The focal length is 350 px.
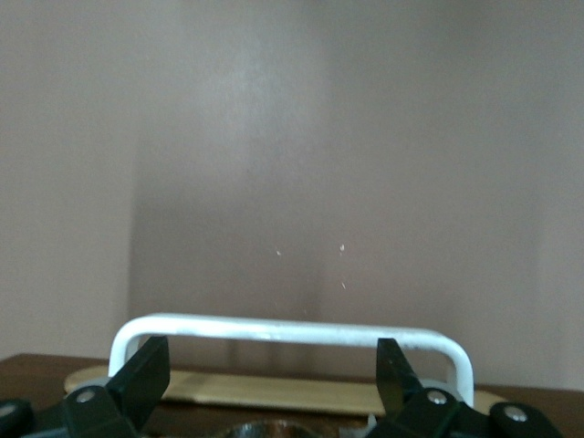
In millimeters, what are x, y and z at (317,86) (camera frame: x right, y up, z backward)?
(19, 119, -307)

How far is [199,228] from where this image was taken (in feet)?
1.026

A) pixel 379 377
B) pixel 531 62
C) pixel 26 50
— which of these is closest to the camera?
pixel 379 377

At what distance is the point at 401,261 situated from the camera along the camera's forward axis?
0.304 meters

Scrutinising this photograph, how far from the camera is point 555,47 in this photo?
0.298 metres

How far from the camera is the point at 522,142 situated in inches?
11.79

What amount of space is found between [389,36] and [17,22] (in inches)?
13.15

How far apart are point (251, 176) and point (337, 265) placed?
0.108 metres

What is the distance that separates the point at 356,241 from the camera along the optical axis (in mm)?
306

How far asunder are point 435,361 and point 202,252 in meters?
0.224

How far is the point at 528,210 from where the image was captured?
0.299 meters

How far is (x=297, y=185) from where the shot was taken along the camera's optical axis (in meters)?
0.309

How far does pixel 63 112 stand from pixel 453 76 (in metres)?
0.349

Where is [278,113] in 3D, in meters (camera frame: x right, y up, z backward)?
(-0.014, 0.096, -0.309)

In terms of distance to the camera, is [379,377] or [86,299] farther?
[86,299]

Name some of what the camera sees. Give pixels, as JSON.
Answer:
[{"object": "white U-shaped bar handle", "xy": [290, 333]}]

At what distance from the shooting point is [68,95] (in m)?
0.318

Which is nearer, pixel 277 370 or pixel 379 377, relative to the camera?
pixel 379 377
